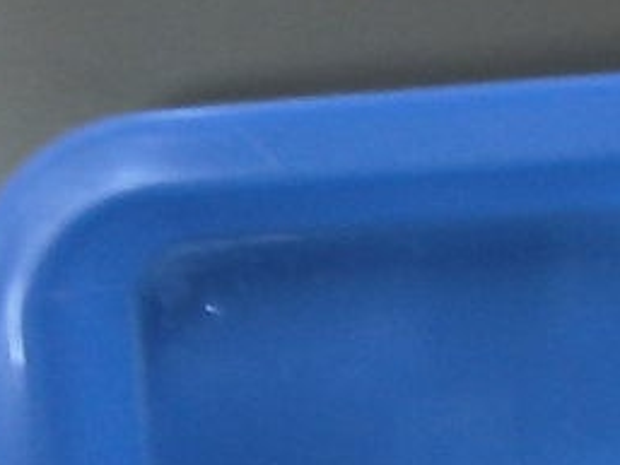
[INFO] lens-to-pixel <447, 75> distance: 22 cm.
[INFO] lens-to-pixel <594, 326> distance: 22 cm.
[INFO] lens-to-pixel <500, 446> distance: 23 cm.
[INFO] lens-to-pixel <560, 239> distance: 22 cm.
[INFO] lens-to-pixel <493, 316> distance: 22 cm.
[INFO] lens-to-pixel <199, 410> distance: 23 cm.
